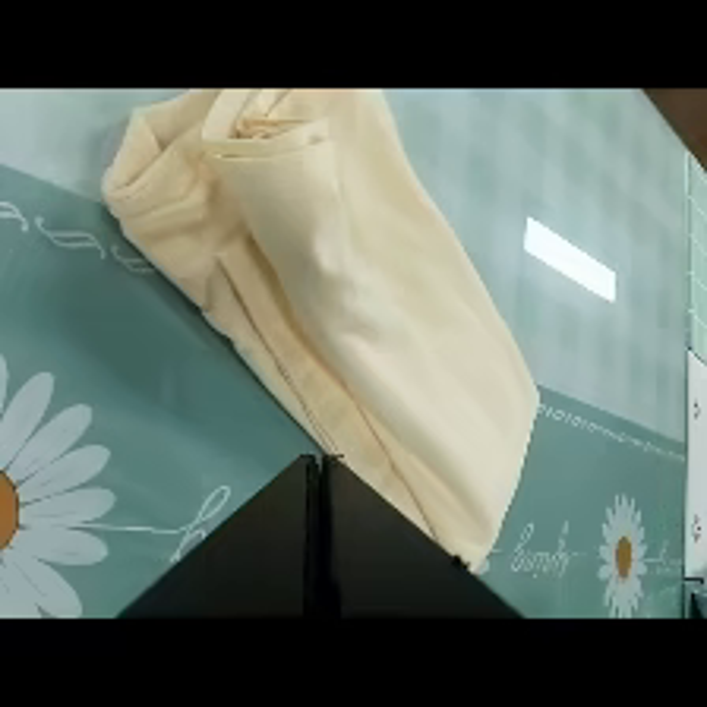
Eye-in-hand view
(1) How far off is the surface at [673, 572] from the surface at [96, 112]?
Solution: Approximately 78.0 centimeters
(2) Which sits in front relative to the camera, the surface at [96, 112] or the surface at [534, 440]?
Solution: The surface at [96, 112]
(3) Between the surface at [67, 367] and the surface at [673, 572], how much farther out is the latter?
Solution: Approximately 53.1 centimeters
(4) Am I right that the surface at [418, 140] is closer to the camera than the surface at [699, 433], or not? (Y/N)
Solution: Y
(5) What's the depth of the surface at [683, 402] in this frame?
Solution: Approximately 89.0 centimeters
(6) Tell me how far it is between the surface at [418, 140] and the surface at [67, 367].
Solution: Approximately 29.8 centimeters
